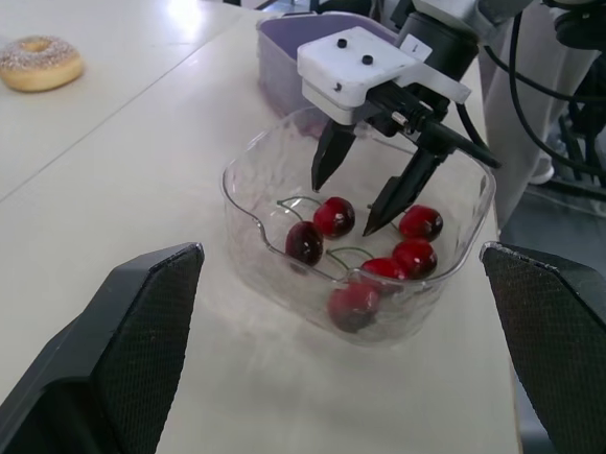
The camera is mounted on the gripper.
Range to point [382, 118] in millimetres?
253
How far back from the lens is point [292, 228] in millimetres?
292
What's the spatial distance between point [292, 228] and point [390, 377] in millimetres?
117
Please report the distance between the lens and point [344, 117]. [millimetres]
225
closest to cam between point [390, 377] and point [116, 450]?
point [116, 450]
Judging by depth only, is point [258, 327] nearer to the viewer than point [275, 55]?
Yes
